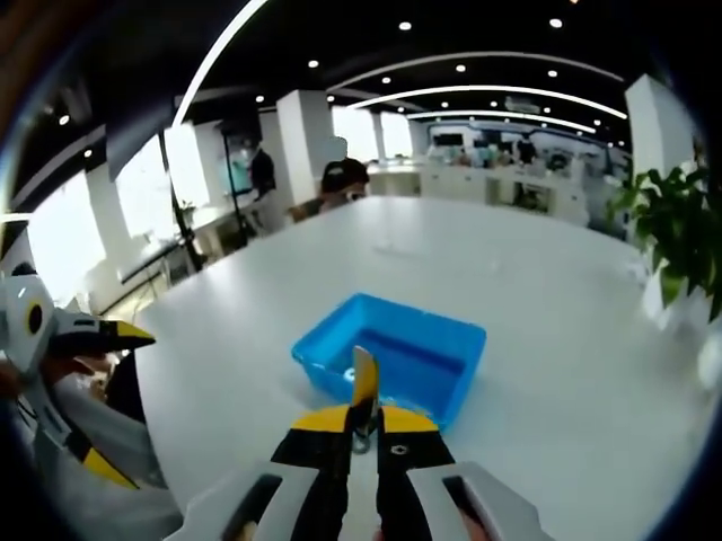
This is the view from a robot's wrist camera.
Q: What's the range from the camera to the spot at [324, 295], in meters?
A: 0.415 meters
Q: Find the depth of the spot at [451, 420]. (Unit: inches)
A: 5.9 inches
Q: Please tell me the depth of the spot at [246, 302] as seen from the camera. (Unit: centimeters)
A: 42.9 centimeters
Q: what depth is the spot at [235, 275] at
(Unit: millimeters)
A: 556 millimeters
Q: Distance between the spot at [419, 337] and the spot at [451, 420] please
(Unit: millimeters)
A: 132 millimeters
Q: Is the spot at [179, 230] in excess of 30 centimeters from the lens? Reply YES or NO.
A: YES
